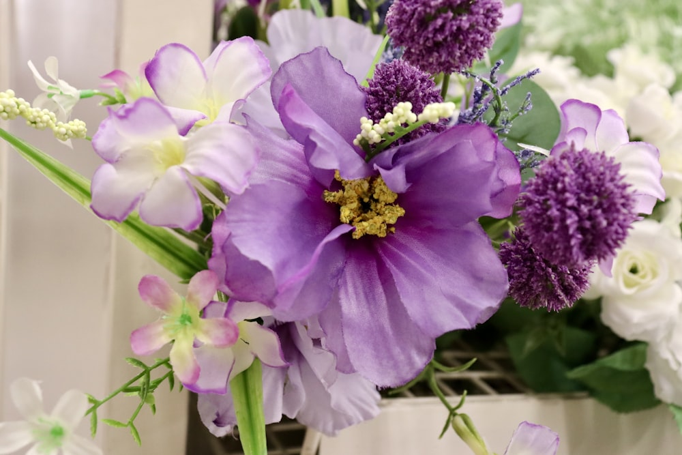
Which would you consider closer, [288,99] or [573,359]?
[288,99]

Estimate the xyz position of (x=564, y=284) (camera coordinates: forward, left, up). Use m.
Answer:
(0.27, -0.11, -0.03)

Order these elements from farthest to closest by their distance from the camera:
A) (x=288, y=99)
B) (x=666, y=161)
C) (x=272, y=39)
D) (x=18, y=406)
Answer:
(x=666, y=161) → (x=272, y=39) → (x=18, y=406) → (x=288, y=99)

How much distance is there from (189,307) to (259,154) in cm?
8

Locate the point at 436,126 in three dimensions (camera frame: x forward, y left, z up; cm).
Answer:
(28, -5, 5)

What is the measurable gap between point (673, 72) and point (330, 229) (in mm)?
580

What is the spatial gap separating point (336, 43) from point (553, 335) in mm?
328

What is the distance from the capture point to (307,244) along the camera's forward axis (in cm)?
26

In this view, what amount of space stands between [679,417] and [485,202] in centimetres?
31

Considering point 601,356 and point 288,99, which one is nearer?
point 288,99

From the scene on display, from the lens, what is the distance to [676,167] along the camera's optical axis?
19.4 inches

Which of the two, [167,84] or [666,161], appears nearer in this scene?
[167,84]

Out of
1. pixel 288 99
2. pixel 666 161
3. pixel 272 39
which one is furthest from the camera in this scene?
pixel 666 161

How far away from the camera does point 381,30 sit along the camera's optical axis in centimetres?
51

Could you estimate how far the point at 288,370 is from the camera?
323 millimetres

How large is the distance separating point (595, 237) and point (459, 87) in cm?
36

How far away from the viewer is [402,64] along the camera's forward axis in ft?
0.89

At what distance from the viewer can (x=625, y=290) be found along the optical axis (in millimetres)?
460

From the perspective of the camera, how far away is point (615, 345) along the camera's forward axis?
57cm

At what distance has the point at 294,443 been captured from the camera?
572 mm

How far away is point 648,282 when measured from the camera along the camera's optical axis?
0.46 m

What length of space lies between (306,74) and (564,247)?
5.6 inches

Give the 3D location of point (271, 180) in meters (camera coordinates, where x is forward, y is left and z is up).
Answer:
(0.25, 0.03, 0.02)
